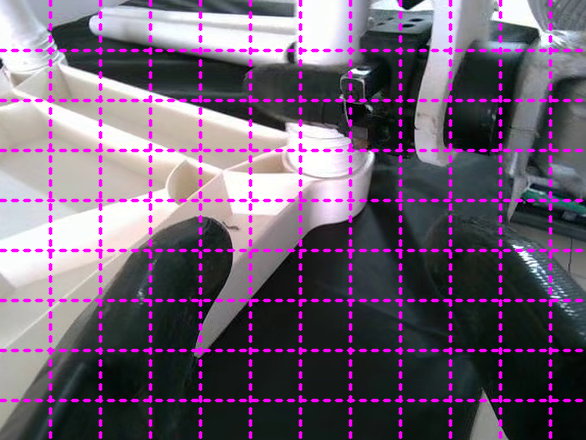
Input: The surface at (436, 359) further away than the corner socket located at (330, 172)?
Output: No.
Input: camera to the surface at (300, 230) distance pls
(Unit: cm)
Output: 23.0
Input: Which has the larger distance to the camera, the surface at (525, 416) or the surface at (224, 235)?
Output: surface at (224, 235)
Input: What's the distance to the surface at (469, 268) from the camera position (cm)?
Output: 8.0
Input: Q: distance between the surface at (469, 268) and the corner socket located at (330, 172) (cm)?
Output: 14.8
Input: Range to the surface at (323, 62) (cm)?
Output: 18.1
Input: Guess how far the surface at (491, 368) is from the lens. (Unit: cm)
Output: 7.3
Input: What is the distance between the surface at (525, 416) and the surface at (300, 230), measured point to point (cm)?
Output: 17.0
